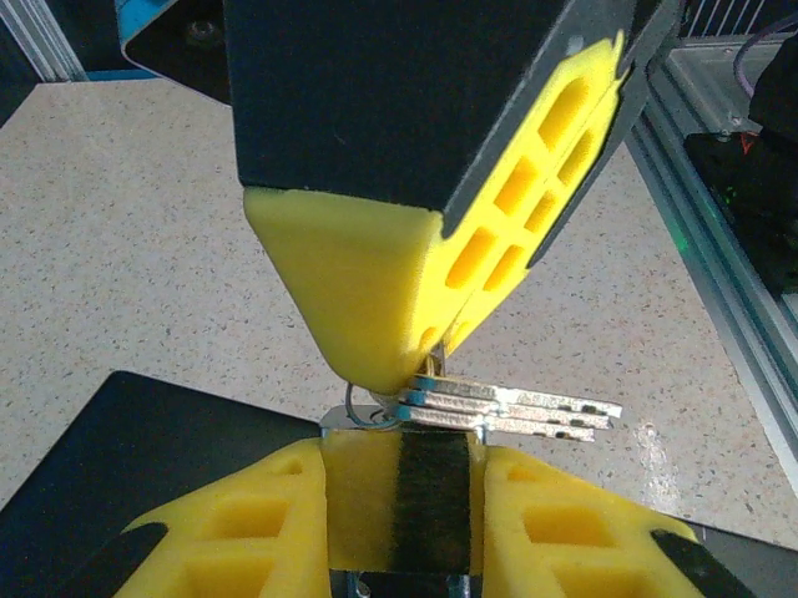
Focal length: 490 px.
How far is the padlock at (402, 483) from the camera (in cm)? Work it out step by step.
Real span ≈ 2.4 cm
Edge pixels: (399, 572), (404, 428)
Apparent span = √((404 − 399)² + (572 − 428)²) = 144 px
Depth = focal length × real span ÷ apparent span = 490 × 2.4 ÷ 144 = 8.2 cm
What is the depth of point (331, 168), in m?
0.06
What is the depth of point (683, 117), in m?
0.52
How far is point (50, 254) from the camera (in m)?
0.43
